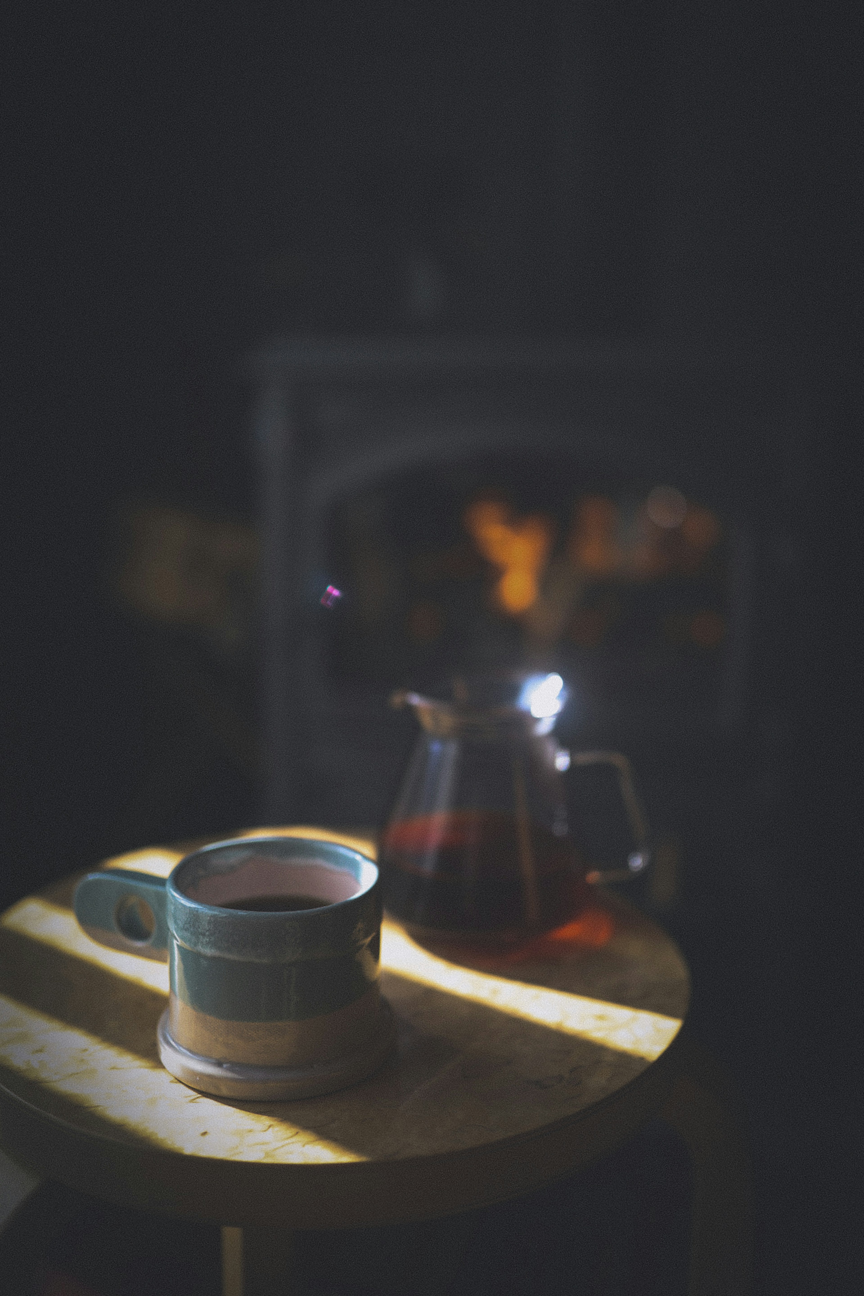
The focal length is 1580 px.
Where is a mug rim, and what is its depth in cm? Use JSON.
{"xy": [280, 841], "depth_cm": 69.0}
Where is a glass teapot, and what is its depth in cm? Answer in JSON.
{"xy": [494, 817], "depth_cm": 76.2}
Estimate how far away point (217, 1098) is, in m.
0.630
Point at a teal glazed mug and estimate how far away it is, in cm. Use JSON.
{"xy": [258, 963], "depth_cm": 61.8}
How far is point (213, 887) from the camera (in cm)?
68.2
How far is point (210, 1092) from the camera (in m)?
0.631
